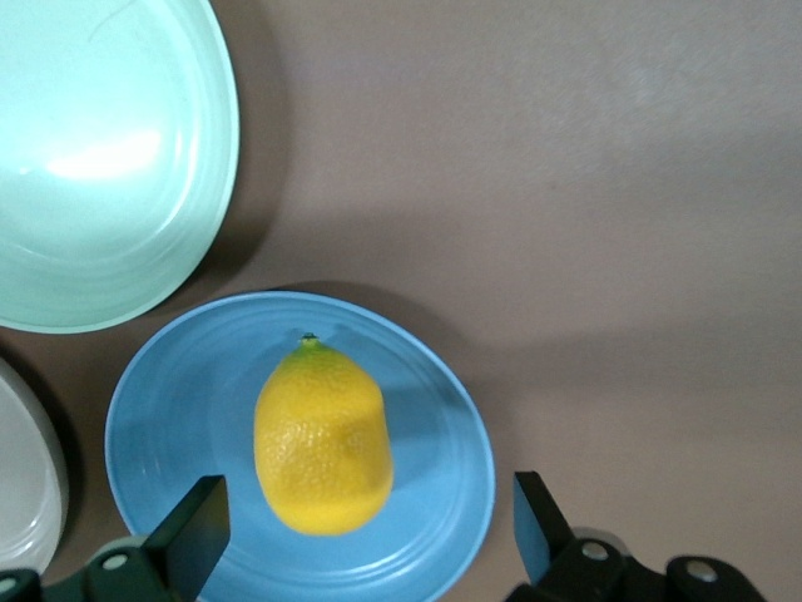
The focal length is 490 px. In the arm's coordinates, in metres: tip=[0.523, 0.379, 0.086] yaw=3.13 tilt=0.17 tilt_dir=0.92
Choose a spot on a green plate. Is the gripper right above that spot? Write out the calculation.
Green plate: pixel (99, 151)
Where the gripper would land: (387, 420)
Offset right in the image ≈ -0.138 m
Offset up in the image ≈ 0.113 m
Image right, in the arm's axes = (cos(yaw), sin(yaw)) = (cos(3.13), sin(3.13)) = (-1.000, 0.012)
Image up, in the arm's axes = (-sin(yaw), cos(yaw)) = (-0.012, -1.000)
Move = offset right × image right + offset up × image up = -0.138 × (-1.000, 0.012) + 0.113 × (-0.012, -1.000) = (0.137, -0.115) m
Target = tip + move = (0.523, 0.379) + (0.137, -0.115) = (0.660, 0.264) m
Distance to move = √(0.137² + (-0.115)²) = 0.179 m
Lined up (within 0.02 m)? 0.179 ≥ 0.02, so no
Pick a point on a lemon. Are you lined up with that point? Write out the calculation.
Lemon: pixel (322, 435)
Where the gripper would land: (387, 420)
Offset right in the image ≈ -0.022 m
Offset up in the image ≈ 0.004 m
Image right, in the arm's axes = (cos(yaw), sin(yaw)) = (cos(3.13), sin(3.13)) = (-1.000, 0.012)
Image up, in the arm's axes = (-sin(yaw), cos(yaw)) = (-0.012, -1.000)
Move = offset right × image right + offset up × image up = -0.022 × (-1.000, 0.012) + 0.004 × (-0.012, -1.000) = (0.022, -0.004) m
Target = tip + move = (0.523, 0.379) + (0.022, -0.004) = (0.545, 0.375) m
Distance to move = √(0.022² + (-0.004)²) = 0.022 m
Lined up (within 0.02 m)? 0.022 ≥ 0.02, so no
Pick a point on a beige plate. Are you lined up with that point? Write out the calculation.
Beige plate: pixel (26, 489)
Where the gripper would land: (387, 420)
Offset right in the image ≈ -0.216 m
Offset up in the image ≈ -0.073 m
Image right, in the arm's axes = (cos(yaw), sin(yaw)) = (cos(3.13), sin(3.13)) = (-1.000, 0.012)
Image up, in the arm's axes = (-sin(yaw), cos(yaw)) = (-0.012, -1.000)
Move = offset right × image right + offset up × image up = -0.216 × (-1.000, 0.012) + (-0.073) × (-0.012, -1.000) = (0.217, 0.070) m
Target = tip + move = (0.523, 0.379) + (0.217, 0.070) = (0.740, 0.449) m
Distance to move = √(0.217² + 0.070²) = 0.228 m
Lined up (within 0.02 m)? 0.228 ≥ 0.02, so no
